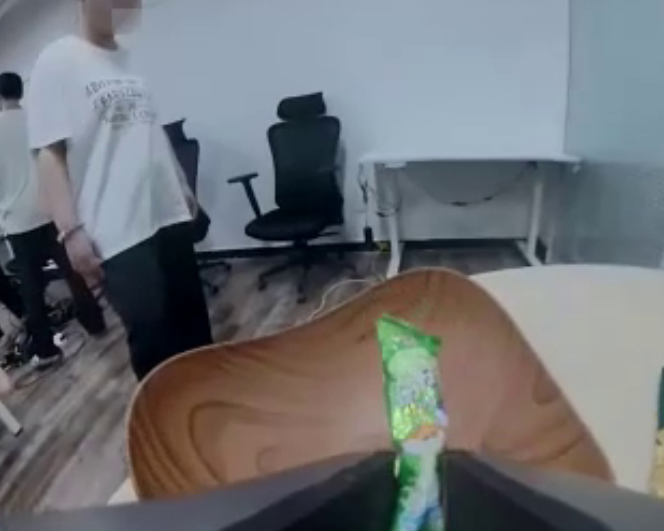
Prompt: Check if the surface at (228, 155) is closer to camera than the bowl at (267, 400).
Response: No.

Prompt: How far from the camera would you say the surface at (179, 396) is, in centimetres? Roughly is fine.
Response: The surface at (179, 396) sits about 19 centimetres away.

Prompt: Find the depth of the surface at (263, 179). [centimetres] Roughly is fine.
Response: The depth is 237 centimetres.

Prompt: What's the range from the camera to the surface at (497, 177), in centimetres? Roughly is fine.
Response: About 174 centimetres.

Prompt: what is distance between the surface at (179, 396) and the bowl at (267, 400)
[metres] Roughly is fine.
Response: About 0.06 metres.

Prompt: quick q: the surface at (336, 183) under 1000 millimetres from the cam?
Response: No.

